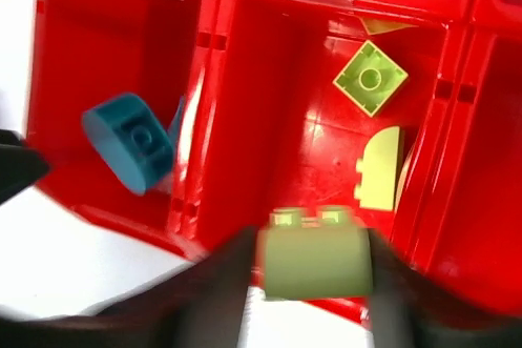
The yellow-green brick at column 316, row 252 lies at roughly 130 mm from the camera.
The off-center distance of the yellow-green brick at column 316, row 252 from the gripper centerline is 4 mm to the right.
